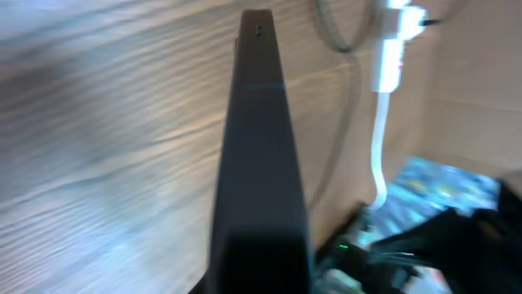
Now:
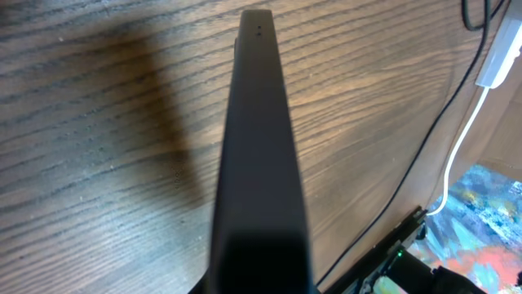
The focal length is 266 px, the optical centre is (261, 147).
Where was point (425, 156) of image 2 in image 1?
[346, 156]
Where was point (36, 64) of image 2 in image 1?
out of view
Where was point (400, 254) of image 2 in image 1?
[345, 246]
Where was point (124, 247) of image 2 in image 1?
[54, 258]
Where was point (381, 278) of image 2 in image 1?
[330, 271]
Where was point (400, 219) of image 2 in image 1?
[341, 215]
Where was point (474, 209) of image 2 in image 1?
[423, 196]
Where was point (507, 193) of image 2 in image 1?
[445, 177]
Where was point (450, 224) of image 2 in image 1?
[407, 214]
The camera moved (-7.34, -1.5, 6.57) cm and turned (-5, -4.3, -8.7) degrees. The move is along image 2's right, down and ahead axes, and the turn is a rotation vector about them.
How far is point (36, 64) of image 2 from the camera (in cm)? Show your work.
In image 1: out of view, so can't triangulate
Estimated depth ≈ 9.6 cm
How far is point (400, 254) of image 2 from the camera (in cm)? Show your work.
In image 1: (345, 246)
Lens distortion: small
Without the rotation = (345, 246) rotated by (5, 4.3, 8.7) degrees = (350, 235)
Shift in x = 350 - 400 = -50 px
Pixels from centre = 350 - 261 = 89 px
Depth = (focal length · move right - pixels from centre · move ahead) / shift = (266 · (-7.34) - 89 · 6.57) / (-50) = (-1952.44 - 584.73) / (-50) = -2537.17 / (-50) = 50.7 cm
